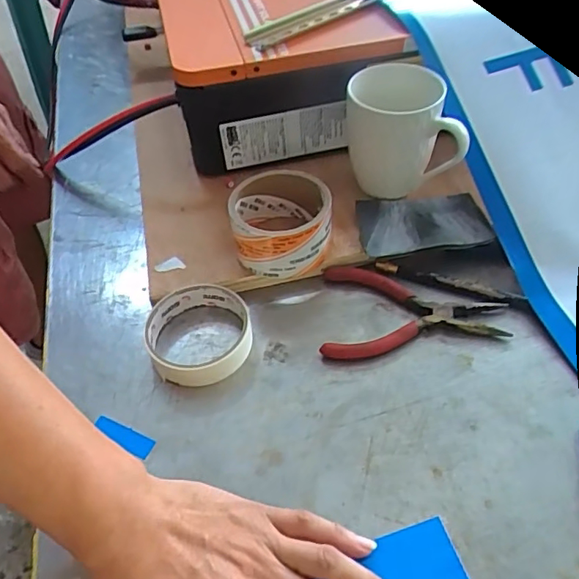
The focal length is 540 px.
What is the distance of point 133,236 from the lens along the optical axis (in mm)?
530

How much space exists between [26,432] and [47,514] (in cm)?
4.6

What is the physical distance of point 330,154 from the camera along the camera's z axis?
21.94 inches

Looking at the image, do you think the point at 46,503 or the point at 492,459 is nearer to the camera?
the point at 46,503

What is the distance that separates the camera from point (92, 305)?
0.477 metres

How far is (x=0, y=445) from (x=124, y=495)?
0.071m

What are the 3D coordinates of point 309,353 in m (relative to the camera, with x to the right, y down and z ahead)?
(0.016, 0.051, 0.427)

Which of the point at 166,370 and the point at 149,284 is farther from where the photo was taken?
the point at 149,284

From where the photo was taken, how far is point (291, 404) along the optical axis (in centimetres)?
40.0

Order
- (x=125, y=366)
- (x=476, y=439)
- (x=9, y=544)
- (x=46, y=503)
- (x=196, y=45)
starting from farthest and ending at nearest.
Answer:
1. (x=9, y=544)
2. (x=196, y=45)
3. (x=125, y=366)
4. (x=476, y=439)
5. (x=46, y=503)

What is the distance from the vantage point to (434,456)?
1.200 feet

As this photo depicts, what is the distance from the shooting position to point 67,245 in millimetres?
528

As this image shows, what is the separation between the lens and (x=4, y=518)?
1.096 metres

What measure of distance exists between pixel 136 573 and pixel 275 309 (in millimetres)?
235

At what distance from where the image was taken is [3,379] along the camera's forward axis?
282 mm

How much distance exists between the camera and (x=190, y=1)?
0.719 m

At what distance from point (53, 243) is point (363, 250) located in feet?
0.994

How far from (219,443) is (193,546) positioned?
89 mm

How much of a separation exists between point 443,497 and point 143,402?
0.225 metres

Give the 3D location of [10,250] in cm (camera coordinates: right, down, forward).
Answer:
(-44.8, -6.3, 86.2)

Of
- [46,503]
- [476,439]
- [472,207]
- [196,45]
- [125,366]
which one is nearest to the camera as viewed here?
[46,503]

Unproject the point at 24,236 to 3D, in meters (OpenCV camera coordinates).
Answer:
(-0.544, -0.109, 1.102)

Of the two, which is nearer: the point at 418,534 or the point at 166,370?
the point at 418,534
